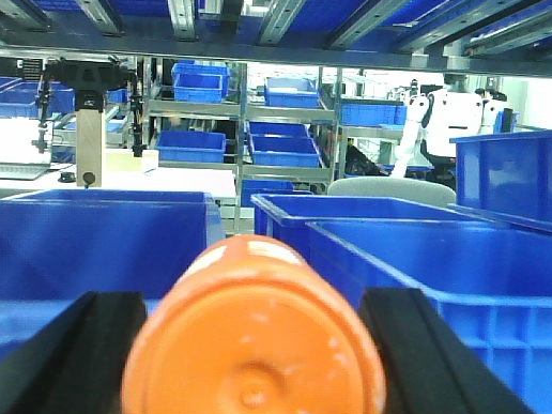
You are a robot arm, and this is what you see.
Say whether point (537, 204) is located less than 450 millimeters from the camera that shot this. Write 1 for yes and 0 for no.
0
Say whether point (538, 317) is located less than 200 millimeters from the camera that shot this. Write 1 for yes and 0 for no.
0
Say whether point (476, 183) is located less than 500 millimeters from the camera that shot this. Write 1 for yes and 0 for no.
0
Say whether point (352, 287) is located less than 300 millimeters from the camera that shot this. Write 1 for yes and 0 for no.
0
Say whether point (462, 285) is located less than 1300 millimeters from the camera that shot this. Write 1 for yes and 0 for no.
1
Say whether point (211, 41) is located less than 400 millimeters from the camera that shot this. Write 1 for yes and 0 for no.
0
